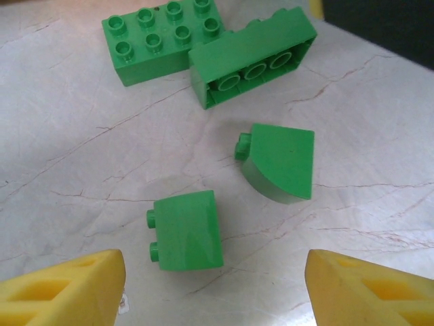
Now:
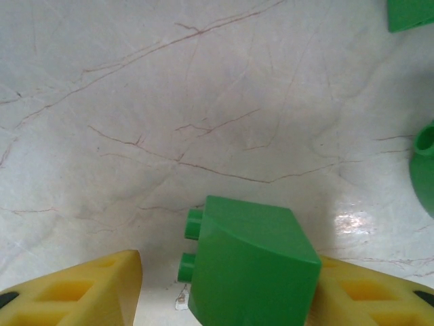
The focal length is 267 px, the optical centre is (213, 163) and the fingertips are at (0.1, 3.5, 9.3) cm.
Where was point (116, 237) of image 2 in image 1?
[62, 258]
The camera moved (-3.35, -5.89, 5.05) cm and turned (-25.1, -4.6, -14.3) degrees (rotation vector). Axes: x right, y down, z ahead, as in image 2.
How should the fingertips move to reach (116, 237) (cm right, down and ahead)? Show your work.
Match in image 1: (62, 258)
Lens distortion: small
With the camera's turn undone = (62, 258) rotated by (25.1, 4.6, 14.3) degrees = (89, 102)
Parallax in y = 102 − 237 = -135 px
Pixels from centre = 102 − 163 = -61 px
Depth = (focal length × move down − pixels from centre × move ahead) ÷ parallax = (267 × (-5.89) − (-61) × 5.05) ÷ (-135) = (-1572.63 − (-308.05)) ÷ (-135) = -1264.58 ÷ (-135) = 9.4 cm
Right of the camera = (x − centre x) × depth ÷ focal length = (116 − 213) × 9.4 ÷ 267 = -3.4 cm
Down from the camera = (y − centre y) × depth ÷ focal length = (237 − 163) × 9.4 ÷ 267 = 2.6 cm
Offset = (right, down, depth) − fingertips = (-3.4, 2.6, 9.4) − (0.1, 3.5, 9.3) = (-3.5, -0.9, 0.1) cm
Between the fingers? maybe
